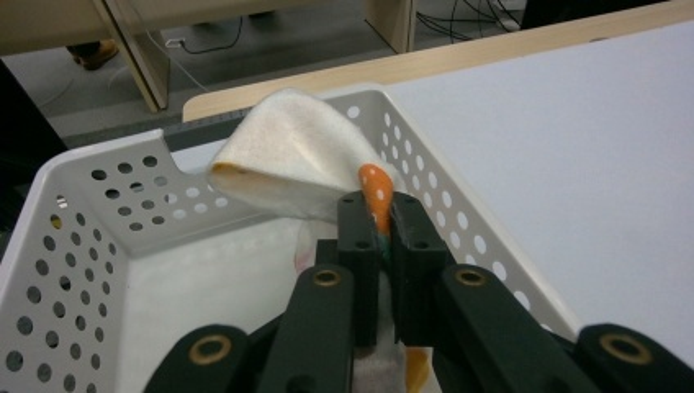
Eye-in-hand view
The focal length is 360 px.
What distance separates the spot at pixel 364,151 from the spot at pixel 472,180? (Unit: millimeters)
179
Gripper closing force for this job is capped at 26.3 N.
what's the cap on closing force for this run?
The closing force is capped at 26.3 N.
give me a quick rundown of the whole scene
A black gripper is holding a pale piece of fabric with an orange, white-dotted patch over a white perforated plastic basket. The basket sits on a light table with a wood-coloured edge. Behind it are other desk parts, some cables on a grey floor and part of someone's shoe.
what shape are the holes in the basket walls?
They are round to oval.
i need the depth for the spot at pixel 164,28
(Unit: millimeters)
1415
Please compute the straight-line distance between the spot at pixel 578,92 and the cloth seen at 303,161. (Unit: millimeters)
362
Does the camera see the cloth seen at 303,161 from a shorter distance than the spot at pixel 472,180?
yes
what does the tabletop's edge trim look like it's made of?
It looks like light-coloured wood or a wood-effect laminate.
